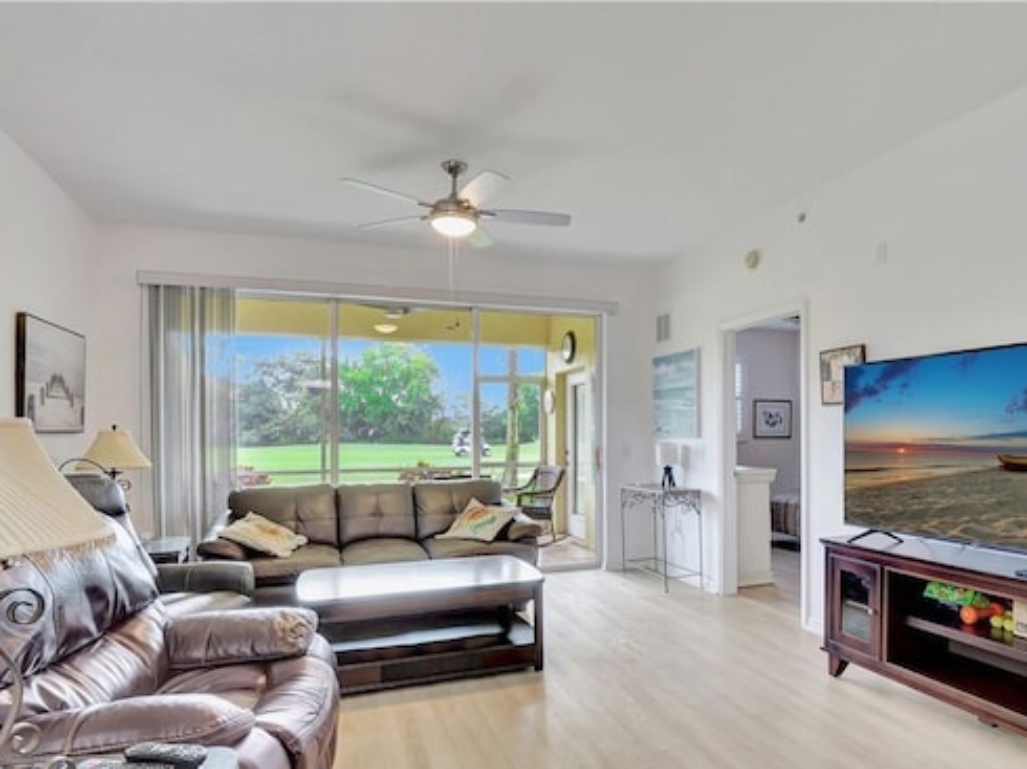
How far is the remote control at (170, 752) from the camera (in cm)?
127.9
